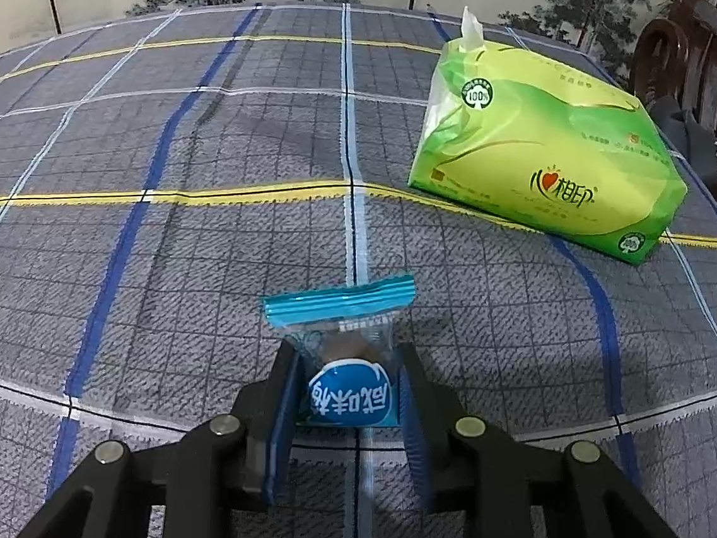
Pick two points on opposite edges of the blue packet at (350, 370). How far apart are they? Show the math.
Actual size ≈ 3.9 cm
Edge pixels: (338, 288), (359, 426)
Size in pixels = √((359 - 338)² + (426 - 288)²) = 140 px
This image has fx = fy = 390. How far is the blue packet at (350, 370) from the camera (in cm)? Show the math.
Depth = focal length × actual size / size in pixels = 390 × 3.9 / 140 = 10.9 cm
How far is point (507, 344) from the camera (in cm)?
13.4
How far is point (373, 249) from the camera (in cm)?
15.8
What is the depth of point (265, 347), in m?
0.128
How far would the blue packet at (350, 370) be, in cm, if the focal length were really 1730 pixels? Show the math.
Depth = focal length × actual size / size in pixels = 1730 × 3.9 / 140 = 48.2 cm
